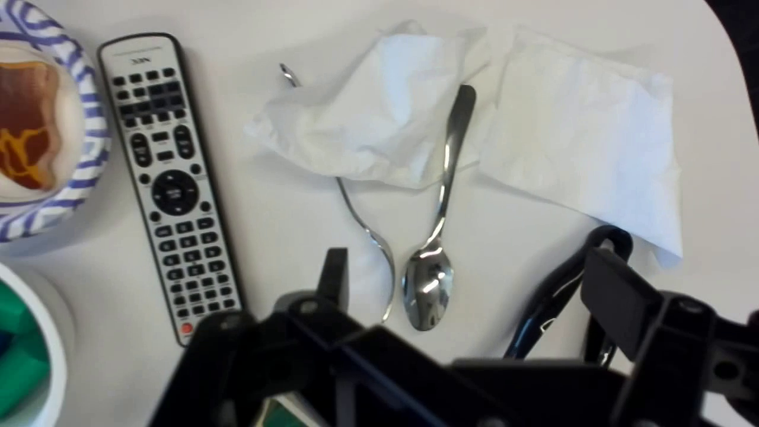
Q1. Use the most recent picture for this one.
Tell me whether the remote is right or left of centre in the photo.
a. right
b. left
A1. b

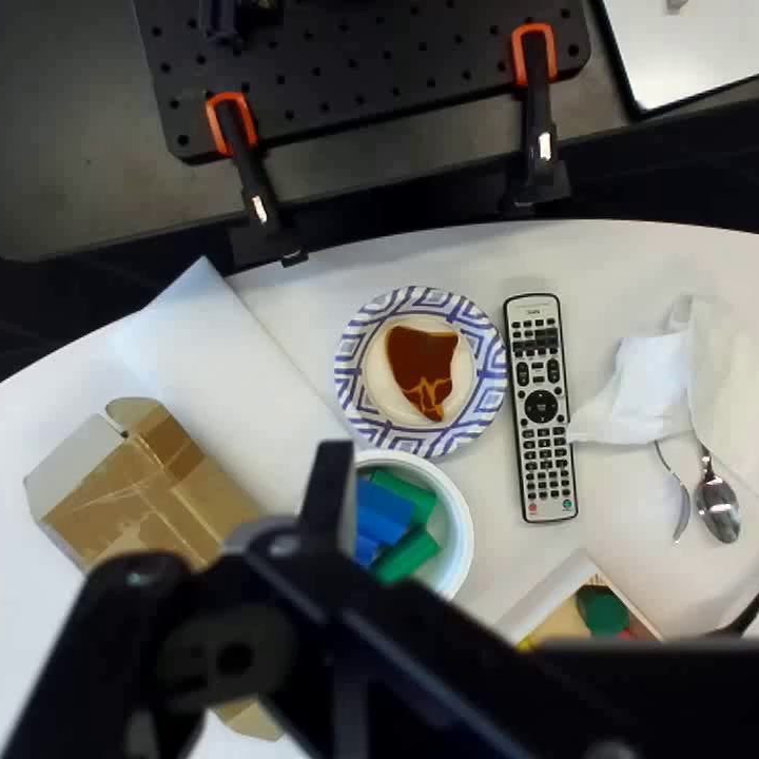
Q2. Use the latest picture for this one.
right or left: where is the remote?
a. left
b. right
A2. b

